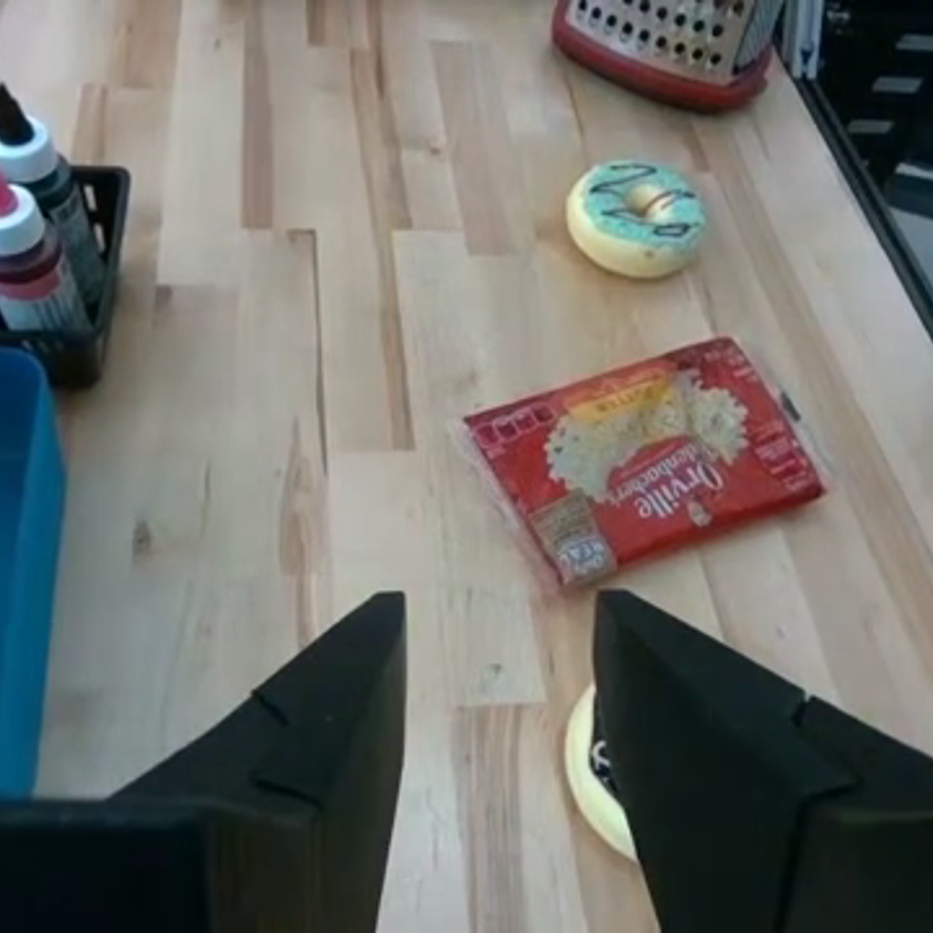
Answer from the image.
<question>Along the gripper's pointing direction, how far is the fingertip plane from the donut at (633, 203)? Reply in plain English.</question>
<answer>In the gripper's forward direction, the gap from the tips to the donut at (633, 203) measures 0.421 m.</answer>
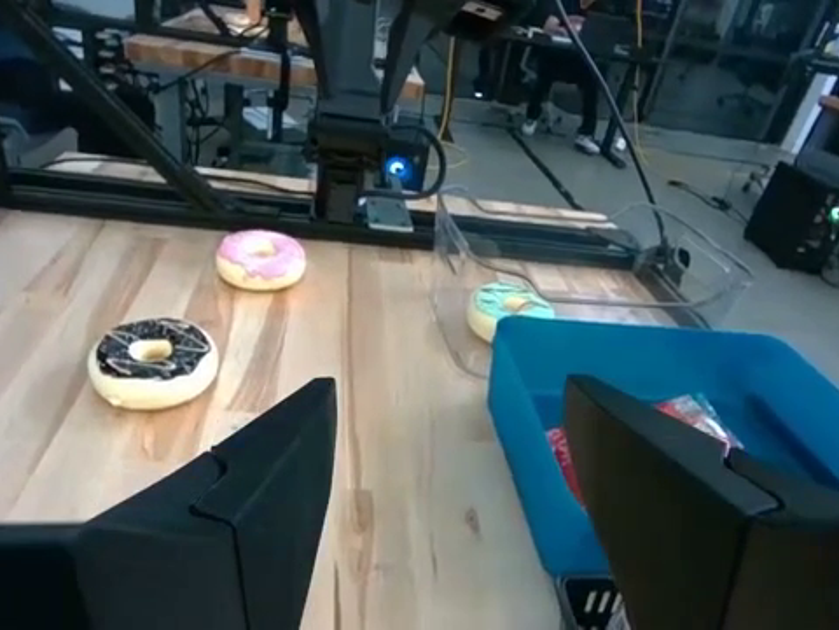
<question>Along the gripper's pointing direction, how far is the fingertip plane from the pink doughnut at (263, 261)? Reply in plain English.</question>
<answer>In the gripper's forward direction, the gap from the tips to the pink doughnut at (263, 261) measures 0.413 m.</answer>
